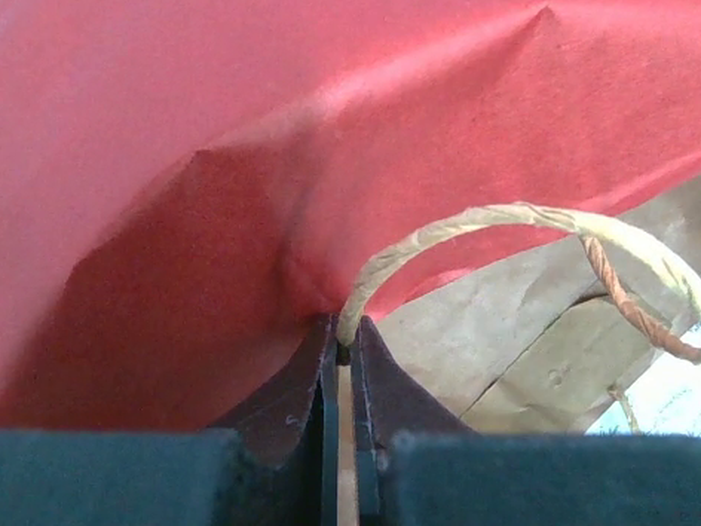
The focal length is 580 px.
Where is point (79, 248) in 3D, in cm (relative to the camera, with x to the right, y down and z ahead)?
(-5.0, -0.3, 10.6)

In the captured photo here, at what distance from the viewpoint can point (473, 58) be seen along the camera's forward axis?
117 millimetres

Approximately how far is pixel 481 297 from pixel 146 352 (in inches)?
7.58

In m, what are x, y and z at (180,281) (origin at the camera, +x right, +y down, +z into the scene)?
(-0.034, 0.004, 0.116)

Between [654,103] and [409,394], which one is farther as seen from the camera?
[654,103]

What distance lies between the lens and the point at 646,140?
139 millimetres

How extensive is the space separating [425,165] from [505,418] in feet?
0.618

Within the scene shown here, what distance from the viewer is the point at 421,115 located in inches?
4.76

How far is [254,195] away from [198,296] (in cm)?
2.4

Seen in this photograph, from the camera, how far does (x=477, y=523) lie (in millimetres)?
31

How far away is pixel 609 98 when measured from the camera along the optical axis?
13.0cm

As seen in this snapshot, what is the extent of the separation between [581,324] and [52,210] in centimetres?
24.9

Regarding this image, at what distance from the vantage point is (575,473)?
1.30 inches

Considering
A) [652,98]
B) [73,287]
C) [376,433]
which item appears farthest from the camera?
[652,98]

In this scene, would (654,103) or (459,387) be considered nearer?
(654,103)

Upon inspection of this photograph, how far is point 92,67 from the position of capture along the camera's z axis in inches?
4.80

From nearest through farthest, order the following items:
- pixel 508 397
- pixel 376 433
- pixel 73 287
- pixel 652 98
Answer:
pixel 376 433 → pixel 73 287 → pixel 652 98 → pixel 508 397

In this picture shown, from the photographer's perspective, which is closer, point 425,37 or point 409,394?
point 409,394

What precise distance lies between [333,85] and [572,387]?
0.744 feet

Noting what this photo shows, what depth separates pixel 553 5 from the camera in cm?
11.6

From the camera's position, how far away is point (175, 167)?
108 mm

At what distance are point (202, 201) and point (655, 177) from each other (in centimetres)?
11.3

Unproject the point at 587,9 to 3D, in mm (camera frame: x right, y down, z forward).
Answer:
(49, -52, 117)
